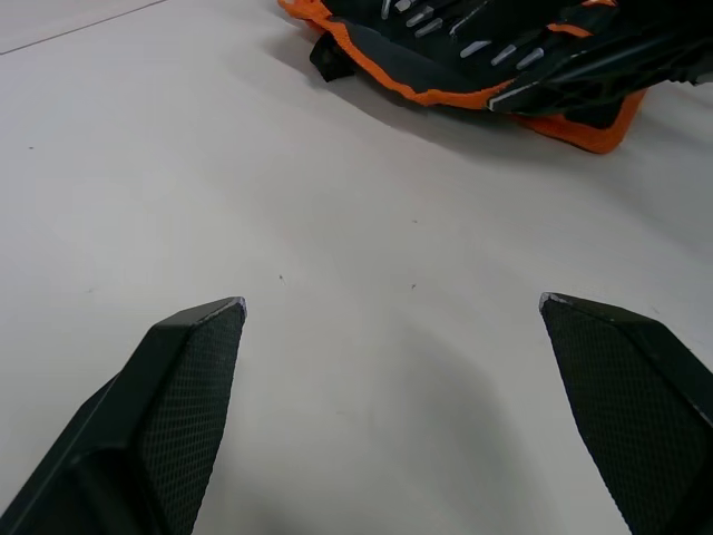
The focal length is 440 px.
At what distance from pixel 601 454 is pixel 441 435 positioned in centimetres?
4.6

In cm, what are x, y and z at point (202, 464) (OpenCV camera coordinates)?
(-2.7, 3.4, 7.4)

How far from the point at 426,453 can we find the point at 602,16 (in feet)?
0.57

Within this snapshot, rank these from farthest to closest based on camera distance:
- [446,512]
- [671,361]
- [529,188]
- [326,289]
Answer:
1. [529,188]
2. [326,289]
3. [446,512]
4. [671,361]

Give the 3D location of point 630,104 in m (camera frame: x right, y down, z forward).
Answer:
(0.129, -0.076, 0.204)

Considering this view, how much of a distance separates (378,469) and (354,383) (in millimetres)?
24

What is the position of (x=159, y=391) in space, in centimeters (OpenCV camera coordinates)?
(-2.8, 1.8, 6.1)

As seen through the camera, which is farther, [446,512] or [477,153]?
[477,153]

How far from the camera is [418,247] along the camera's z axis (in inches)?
6.19

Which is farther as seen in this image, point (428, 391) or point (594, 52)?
point (594, 52)

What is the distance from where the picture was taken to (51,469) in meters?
0.05

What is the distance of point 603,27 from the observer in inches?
6.55

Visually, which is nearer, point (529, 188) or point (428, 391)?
point (428, 391)

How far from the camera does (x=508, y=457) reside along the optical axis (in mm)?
112

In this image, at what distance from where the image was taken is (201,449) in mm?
74

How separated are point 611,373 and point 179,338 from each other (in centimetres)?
7.3

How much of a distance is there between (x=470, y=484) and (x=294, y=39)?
0.23 m

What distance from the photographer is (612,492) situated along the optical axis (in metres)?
0.07

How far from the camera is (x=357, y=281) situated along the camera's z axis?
0.15 m

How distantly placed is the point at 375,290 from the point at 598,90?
0.397 feet

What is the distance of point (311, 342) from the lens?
5.14 inches

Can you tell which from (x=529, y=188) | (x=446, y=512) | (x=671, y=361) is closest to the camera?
(x=671, y=361)

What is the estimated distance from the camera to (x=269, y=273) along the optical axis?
14.3 centimetres
